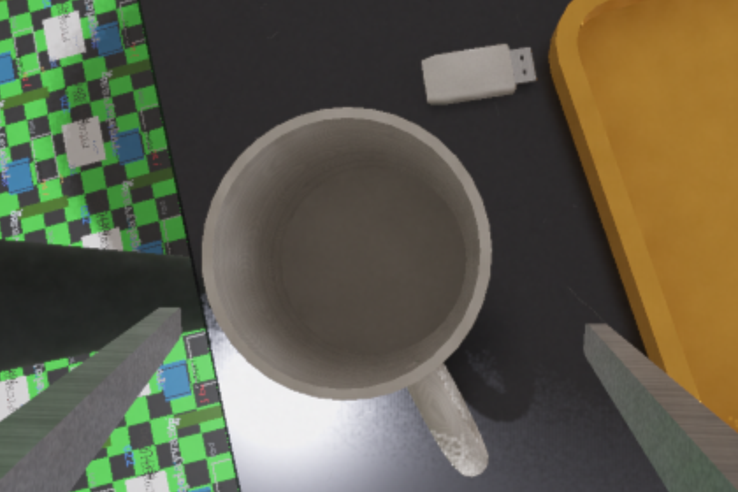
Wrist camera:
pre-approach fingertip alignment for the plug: right by 3.6cm, up by 5.2cm
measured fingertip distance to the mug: 13.2cm
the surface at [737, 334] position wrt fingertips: right by 13.2cm, down by 4.5cm, forward by 11.4cm
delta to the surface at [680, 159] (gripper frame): right by 11.6cm, up by 2.0cm, forward by 13.4cm
